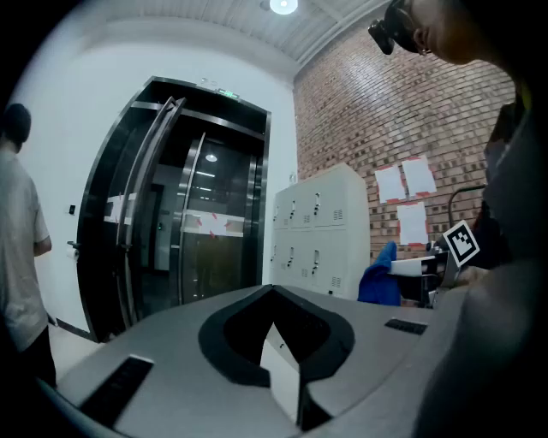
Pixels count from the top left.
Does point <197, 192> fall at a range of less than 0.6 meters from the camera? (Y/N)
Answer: N
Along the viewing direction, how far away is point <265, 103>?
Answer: roughly 1.7 meters
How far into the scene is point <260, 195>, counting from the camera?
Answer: roughly 1.5 meters
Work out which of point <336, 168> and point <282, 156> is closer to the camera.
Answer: point <336, 168>
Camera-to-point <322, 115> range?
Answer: roughly 1.5 meters
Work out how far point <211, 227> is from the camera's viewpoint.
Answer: roughly 1.3 meters
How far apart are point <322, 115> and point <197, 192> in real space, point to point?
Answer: roughly 2.0 meters
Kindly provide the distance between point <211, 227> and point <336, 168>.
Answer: roughly 1.3 meters
